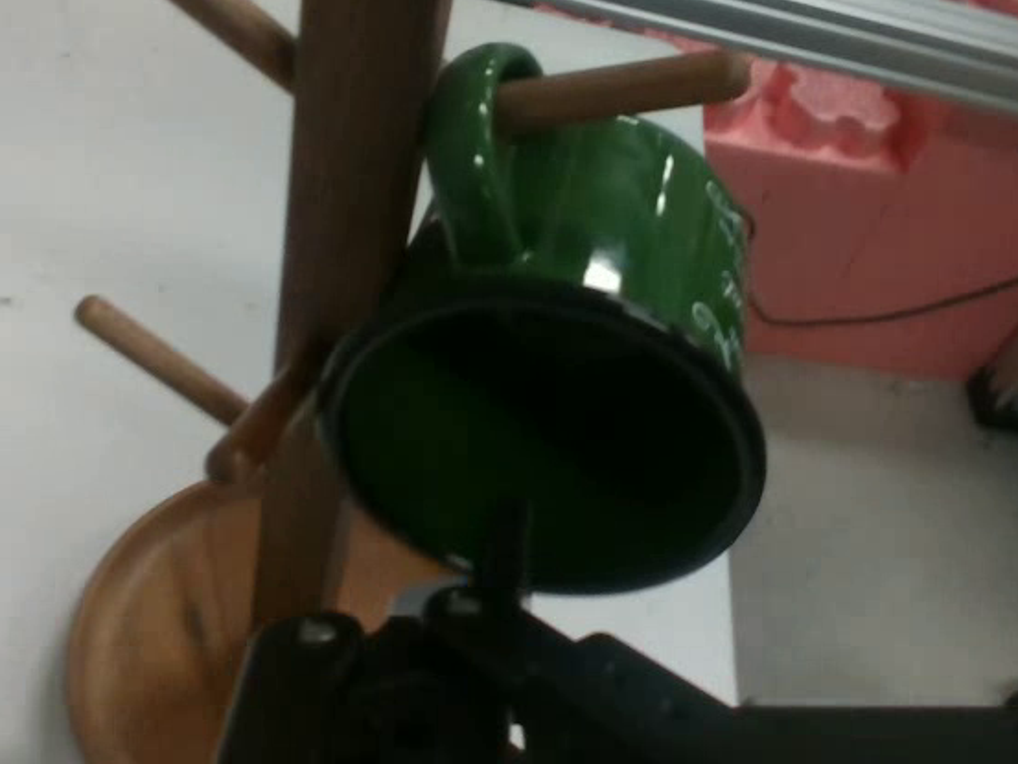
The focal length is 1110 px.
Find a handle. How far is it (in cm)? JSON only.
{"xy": [468, 161], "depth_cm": 19.5}
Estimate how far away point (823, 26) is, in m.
1.003
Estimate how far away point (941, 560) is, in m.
1.353
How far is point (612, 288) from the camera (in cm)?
20.4
